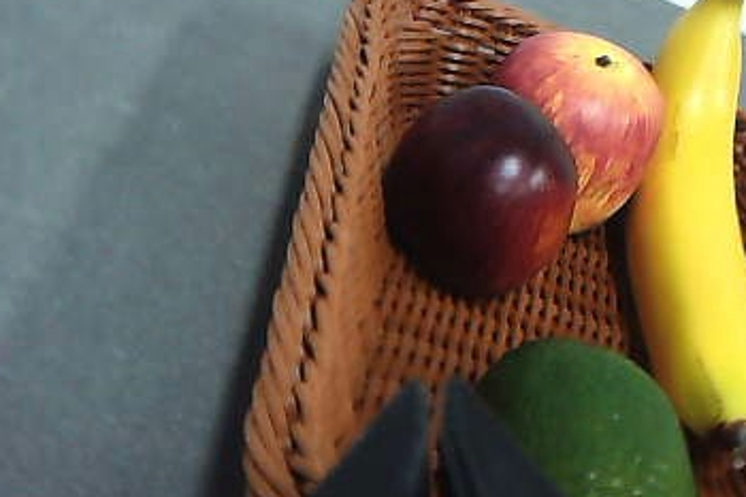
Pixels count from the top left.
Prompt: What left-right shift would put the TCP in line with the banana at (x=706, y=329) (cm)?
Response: 8.5 centimetres to the right or so.

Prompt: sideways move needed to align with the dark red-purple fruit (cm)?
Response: I'd say 1.2 centimetres to the right.

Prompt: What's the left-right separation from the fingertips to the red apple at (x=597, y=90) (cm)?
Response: It comes to 5.6 centimetres to the right.

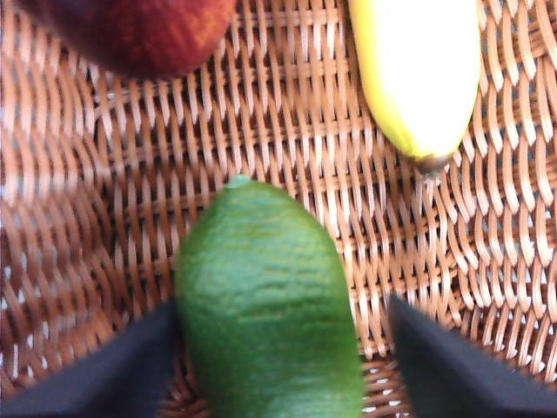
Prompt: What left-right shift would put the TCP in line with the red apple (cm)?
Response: 3.9 centimetres to the left or so.

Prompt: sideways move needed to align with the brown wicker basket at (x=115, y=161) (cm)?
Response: I'd say 6.4 centimetres to the left.

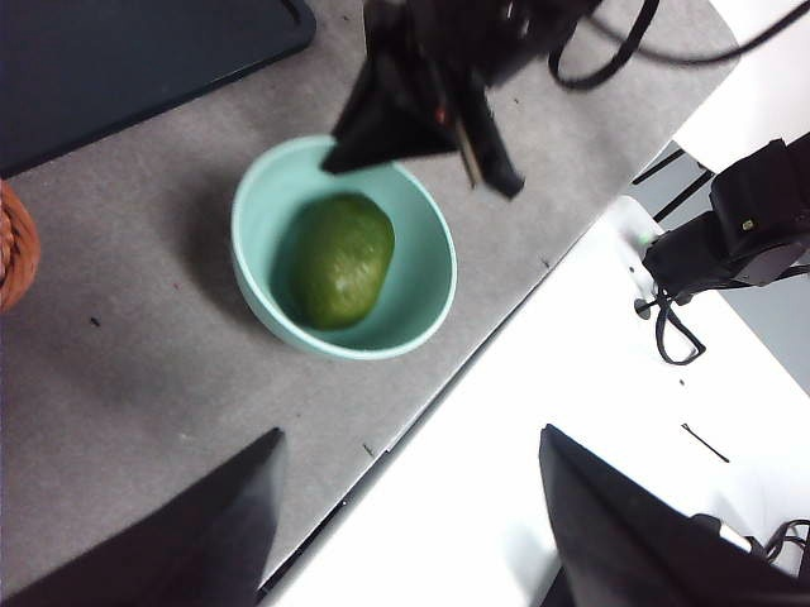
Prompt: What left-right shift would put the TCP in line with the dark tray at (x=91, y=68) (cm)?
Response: 18.5 centimetres to the left or so.

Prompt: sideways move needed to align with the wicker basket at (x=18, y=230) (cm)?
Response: I'd say 15.8 centimetres to the left.

